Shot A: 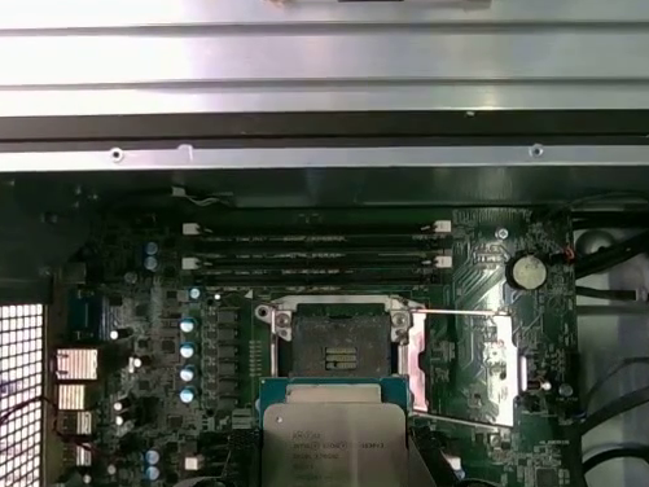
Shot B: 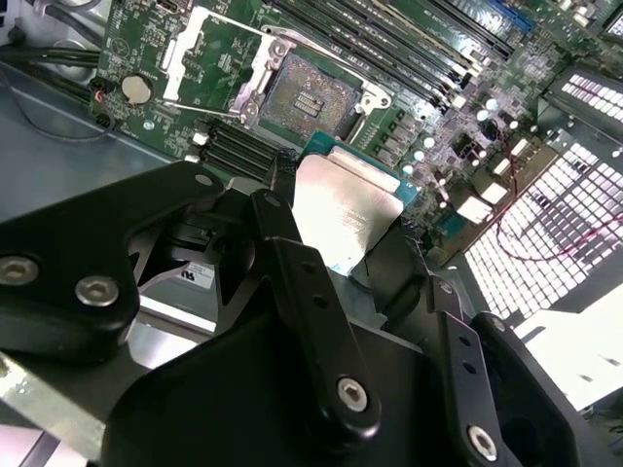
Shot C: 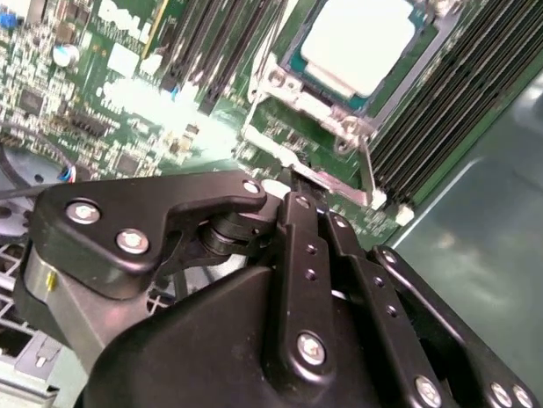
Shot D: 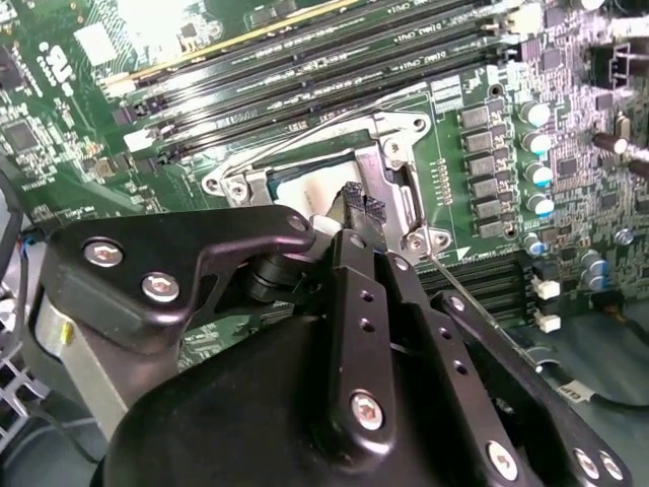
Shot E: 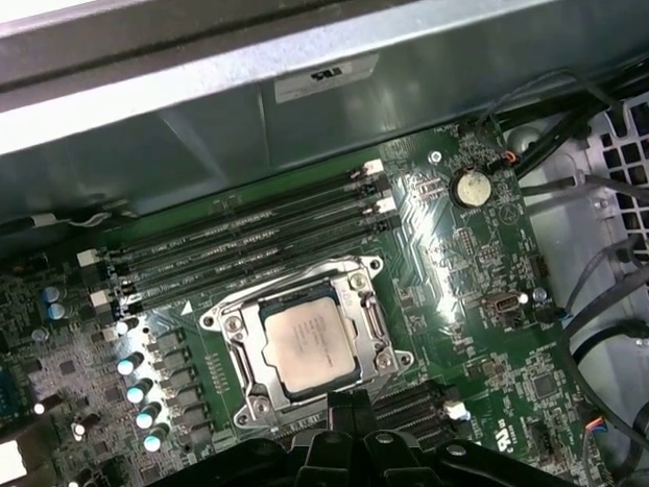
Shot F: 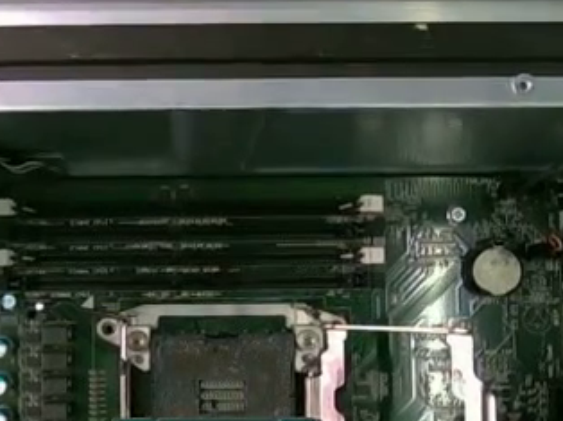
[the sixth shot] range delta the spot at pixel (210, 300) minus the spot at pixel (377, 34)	137 mm
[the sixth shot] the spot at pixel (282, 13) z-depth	330 mm
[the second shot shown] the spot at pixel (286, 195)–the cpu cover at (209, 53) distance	191 mm
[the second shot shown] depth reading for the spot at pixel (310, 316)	72 mm
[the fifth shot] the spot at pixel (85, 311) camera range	212 mm
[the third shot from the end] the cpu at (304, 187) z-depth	172 mm
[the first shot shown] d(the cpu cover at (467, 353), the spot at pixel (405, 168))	176 mm
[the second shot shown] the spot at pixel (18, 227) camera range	64 mm
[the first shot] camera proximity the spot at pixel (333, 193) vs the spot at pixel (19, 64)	the spot at pixel (333, 193)
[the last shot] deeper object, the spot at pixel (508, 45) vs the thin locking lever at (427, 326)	the thin locking lever at (427, 326)
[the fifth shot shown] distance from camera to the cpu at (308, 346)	216 mm
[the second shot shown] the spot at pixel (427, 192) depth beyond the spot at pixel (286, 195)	201 mm
